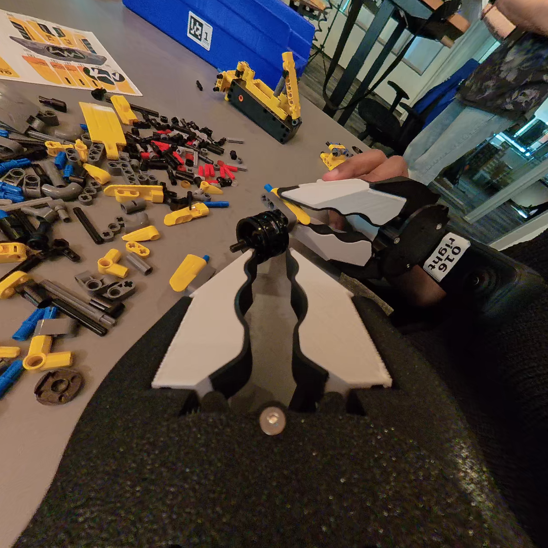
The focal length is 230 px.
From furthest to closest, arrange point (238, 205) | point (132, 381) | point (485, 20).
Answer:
point (485, 20) → point (238, 205) → point (132, 381)

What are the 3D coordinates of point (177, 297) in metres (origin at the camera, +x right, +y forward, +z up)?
(-0.065, 0.155, -0.016)

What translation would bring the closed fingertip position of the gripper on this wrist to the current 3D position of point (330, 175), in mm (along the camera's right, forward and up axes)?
(48, 43, 69)

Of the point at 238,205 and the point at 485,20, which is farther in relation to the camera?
the point at 485,20

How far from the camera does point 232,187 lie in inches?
9.57

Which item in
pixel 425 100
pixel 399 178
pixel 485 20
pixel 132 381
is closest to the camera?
pixel 132 381

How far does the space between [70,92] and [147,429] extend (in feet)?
1.012

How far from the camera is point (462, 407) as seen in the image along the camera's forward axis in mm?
183

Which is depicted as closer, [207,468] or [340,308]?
[207,468]

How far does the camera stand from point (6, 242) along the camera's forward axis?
0.123 metres

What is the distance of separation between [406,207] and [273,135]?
24.6 cm

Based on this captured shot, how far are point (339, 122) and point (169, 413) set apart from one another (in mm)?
2852

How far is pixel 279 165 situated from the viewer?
31.1 centimetres

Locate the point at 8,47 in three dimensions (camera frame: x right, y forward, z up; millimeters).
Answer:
(-245, 212, 209)

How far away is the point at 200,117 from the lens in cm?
29.0

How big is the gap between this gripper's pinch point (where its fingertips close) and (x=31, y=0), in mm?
433

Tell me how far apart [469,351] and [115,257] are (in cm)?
29.1

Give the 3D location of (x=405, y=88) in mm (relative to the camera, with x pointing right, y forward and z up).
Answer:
(2828, 4958, 4010)

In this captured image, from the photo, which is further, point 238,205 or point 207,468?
point 238,205

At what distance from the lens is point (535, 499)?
0.423 ft

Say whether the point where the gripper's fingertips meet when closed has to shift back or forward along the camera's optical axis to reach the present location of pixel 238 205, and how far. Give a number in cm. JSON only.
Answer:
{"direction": "forward", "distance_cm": 7.9}

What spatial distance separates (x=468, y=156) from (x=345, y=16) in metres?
3.460

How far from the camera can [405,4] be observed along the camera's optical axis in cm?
108.6

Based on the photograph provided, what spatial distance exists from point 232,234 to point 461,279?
0.192m

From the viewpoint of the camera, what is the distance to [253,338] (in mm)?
162

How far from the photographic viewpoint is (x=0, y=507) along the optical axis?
8.4cm

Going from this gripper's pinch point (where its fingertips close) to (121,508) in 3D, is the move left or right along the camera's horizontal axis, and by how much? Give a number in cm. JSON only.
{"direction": "left", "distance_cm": 2.6}
